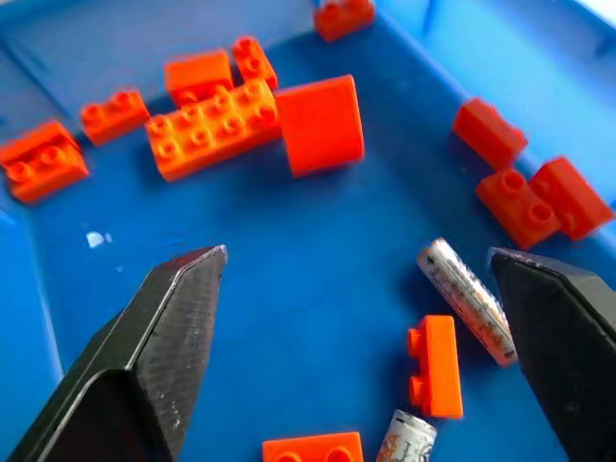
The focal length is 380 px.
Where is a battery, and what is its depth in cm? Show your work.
Location: (466, 299)
Edge pixels: (458, 314), (488, 290)
Span in the image = √((488 − 458)² + (314 − 290)²) = 38 px
Physical span ≈ 1.3 cm
Distance from the camera = focal length × physical span / span in the image = 380 × 1.3 / 38 = 13.0 cm
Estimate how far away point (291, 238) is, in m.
0.152
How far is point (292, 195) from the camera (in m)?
0.160
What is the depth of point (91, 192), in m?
0.169
